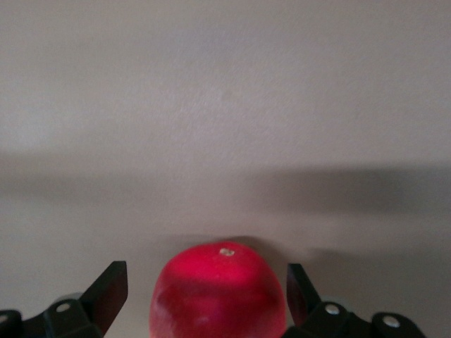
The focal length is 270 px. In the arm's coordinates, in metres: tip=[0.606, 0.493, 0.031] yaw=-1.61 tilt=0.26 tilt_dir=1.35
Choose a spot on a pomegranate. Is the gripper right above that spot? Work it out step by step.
Pomegranate: pixel (218, 290)
Where the gripper would land: (209, 269)
Gap right in the picture ~ 0.011 m
Gap up in the picture ~ -0.001 m
Picture right, in the arm's axes = (cos(yaw), sin(yaw)) = (cos(-1.61), sin(-1.61)) = (-0.039, -0.999)
Picture up, in the arm's axes = (-sin(yaw), cos(yaw)) = (0.999, -0.039)
Move = gap right * picture right + gap up * picture up = 0.011 * (-0.039, -0.999) + (-0.001) * (0.999, -0.039) = (-0.001, -0.011) m
New position = tip + move = (0.606, 0.493) + (-0.001, -0.011) = (0.605, 0.482) m
Length of the move = sqrt((-0.001)**2 + (-0.011)**2) = 0.011 m
Lined up (within 0.02 m)? 0.011 < 0.02, so yes
